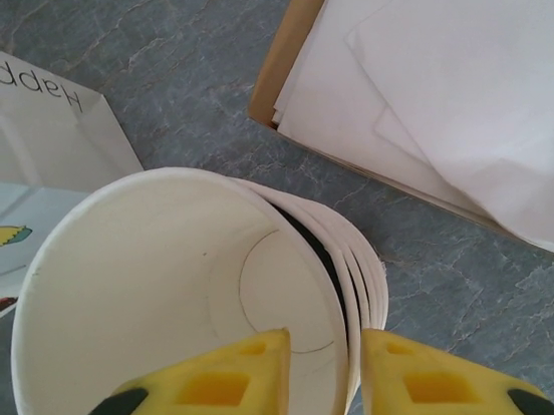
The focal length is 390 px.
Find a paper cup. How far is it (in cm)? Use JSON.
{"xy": [175, 264], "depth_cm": 14.6}
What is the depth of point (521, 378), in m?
0.247
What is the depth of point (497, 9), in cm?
24.1
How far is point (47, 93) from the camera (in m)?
0.266
